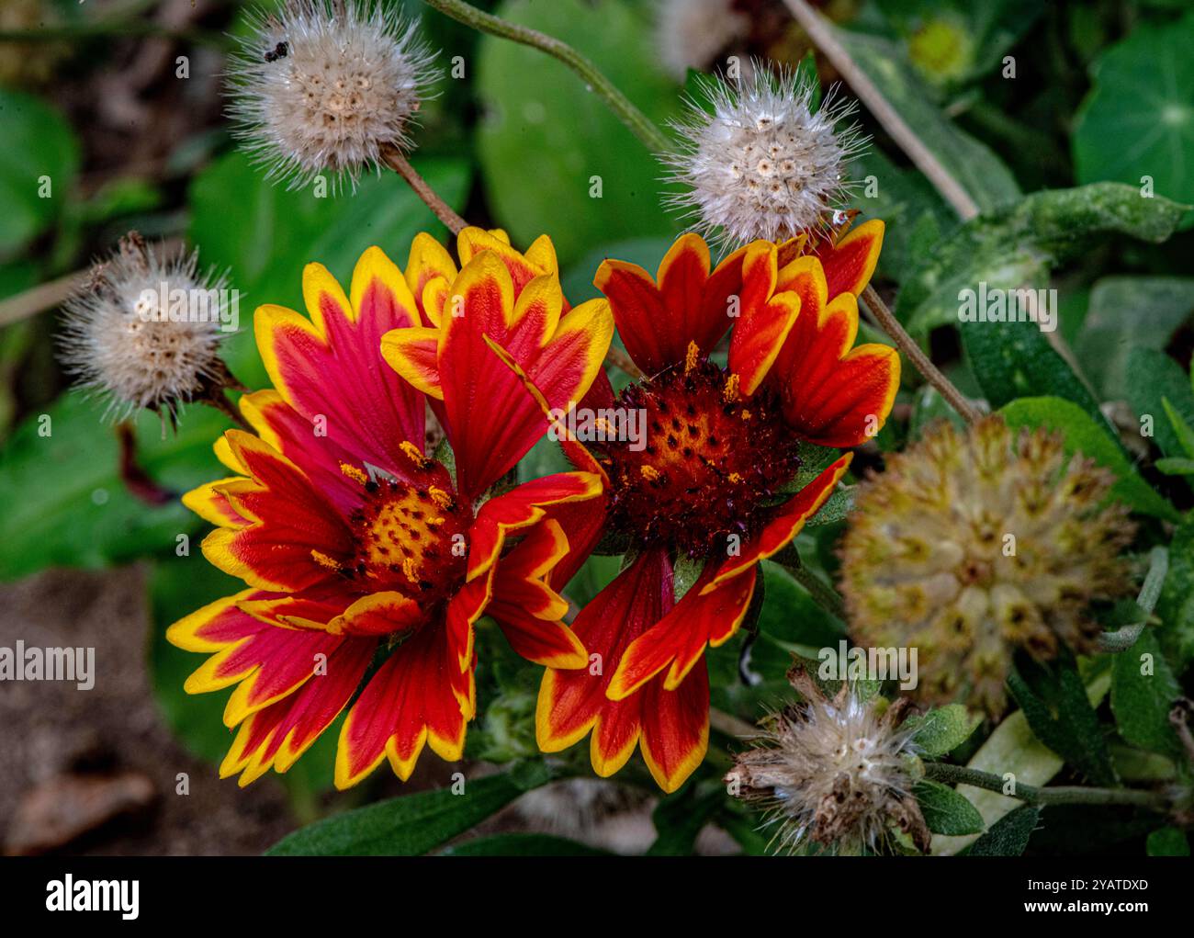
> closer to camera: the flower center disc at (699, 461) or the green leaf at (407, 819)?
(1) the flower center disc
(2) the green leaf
(1)
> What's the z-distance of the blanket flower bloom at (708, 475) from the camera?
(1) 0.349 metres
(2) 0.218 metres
(2)
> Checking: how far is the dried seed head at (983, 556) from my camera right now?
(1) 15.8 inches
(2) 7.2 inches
(2)
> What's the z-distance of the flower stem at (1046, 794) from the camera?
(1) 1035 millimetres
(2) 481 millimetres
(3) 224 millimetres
(3)
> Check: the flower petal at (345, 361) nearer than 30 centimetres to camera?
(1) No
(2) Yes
(2)
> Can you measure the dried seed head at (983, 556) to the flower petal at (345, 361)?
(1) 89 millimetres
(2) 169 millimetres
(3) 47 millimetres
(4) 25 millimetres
(1)
